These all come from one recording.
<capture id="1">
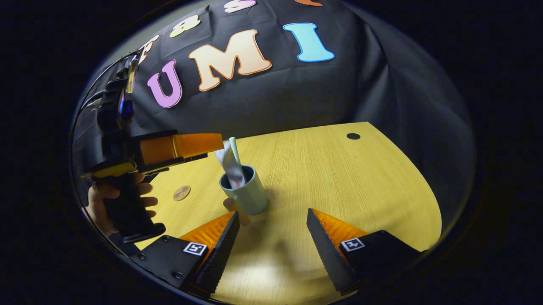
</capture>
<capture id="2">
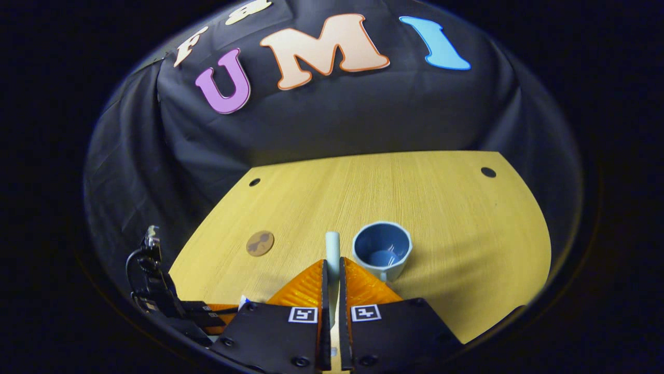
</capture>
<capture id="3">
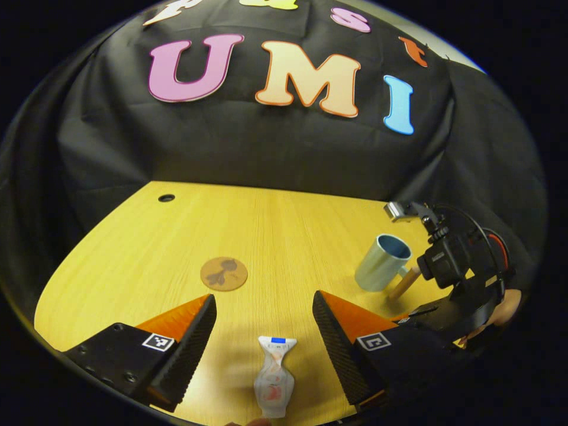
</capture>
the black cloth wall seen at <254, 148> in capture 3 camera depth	595 millimeters
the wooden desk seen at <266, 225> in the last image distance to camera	485 millimeters
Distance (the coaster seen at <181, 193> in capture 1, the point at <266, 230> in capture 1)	357 millimeters
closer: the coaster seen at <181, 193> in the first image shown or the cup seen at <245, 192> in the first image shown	The cup
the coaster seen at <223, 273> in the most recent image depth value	311 millimeters
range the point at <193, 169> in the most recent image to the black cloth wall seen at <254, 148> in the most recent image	233 millimeters
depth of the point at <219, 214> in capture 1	288 millimeters
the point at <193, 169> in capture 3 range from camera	603 millimeters
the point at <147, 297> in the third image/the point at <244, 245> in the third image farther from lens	The point at <244, 245> in the third image
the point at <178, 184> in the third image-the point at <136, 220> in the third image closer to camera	The point at <136, 220> in the third image
